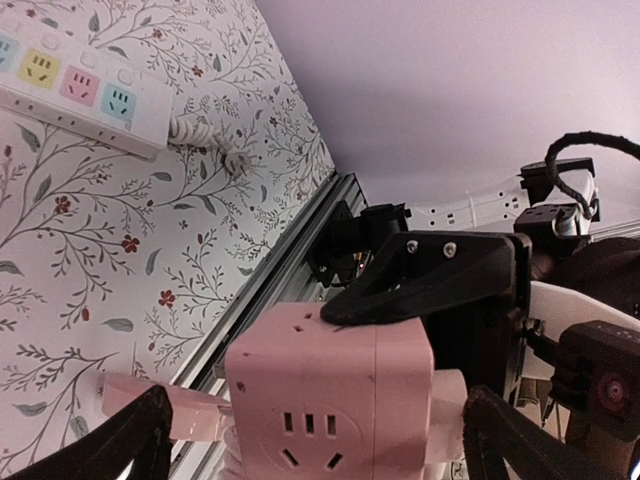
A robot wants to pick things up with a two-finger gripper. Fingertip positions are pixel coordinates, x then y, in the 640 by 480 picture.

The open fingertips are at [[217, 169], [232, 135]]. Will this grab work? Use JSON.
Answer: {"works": true}

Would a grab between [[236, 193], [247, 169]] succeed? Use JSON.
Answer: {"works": false, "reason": "misses"}

